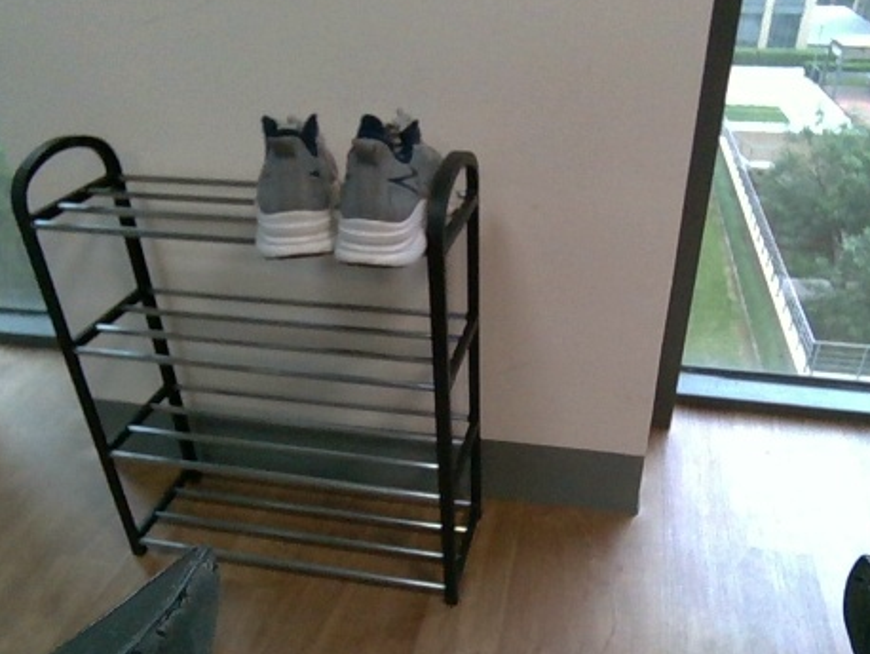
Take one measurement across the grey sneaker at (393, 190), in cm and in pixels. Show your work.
Real size ≈ 8.4 cm
Opposite edges: (345, 182), (427, 196)
Apparent size = sqrt((427 - 345)^2 + (196 - 182)^2) = 83 px
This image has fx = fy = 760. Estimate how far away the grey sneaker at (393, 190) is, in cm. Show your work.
Depth = focal length * real size / apparent size = 760 * 8.4 / 83 = 76.9 cm
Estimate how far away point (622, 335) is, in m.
1.080
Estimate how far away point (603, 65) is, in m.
0.868
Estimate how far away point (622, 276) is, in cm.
103.2
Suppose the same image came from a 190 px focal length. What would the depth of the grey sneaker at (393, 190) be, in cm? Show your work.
Depth = focal length * real size / apparent size = 190 * 8.4 / 83 = 19.2 cm
